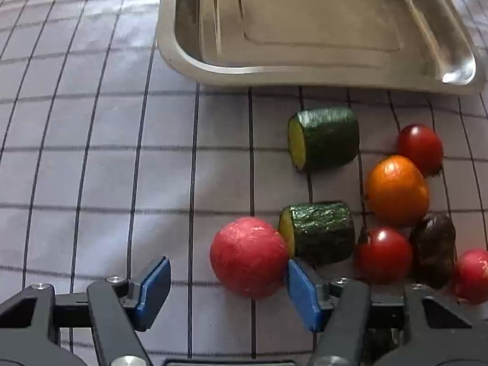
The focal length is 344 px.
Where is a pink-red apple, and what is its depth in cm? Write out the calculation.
Position in the image: (249, 257)
Endpoints: (232, 222), (268, 296)
Size in pixels = sqrt((268 - 232)**2 + (296 - 222)**2) = 82 px
Actual size ~ 4.0 cm
Distance = focal length * actual size / size in pixels = 344 * 4.0 / 82 = 16.8 cm
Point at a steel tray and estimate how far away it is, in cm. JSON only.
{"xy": [182, 64], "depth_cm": 19.5}
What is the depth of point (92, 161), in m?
0.21
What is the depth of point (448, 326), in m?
0.07
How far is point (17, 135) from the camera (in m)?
0.21
